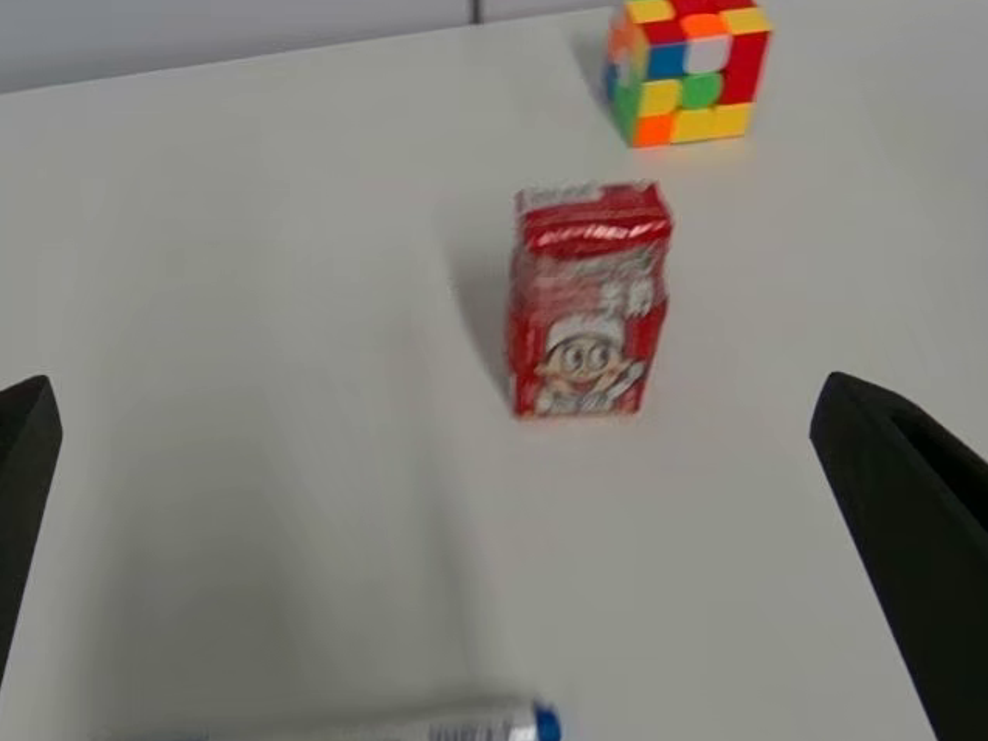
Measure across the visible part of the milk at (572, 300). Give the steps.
True span ≈ 5.3 cm
Endpoints: (509, 297), (665, 305)
Apparent span = √((665 - 509)² + (305 - 297)²) = 156 px
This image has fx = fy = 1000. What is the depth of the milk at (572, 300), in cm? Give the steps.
Distance from the camera = focal length · true span / apparent span = 1000 · 5.3 / 156 = 34.0 cm
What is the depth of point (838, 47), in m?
0.52
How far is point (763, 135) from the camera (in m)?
0.47
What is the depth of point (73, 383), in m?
0.41
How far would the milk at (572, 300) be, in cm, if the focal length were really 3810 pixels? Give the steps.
Distance from the camera = focal length · true span / apparent span = 3810 · 5.3 / 156 = 129.4 cm
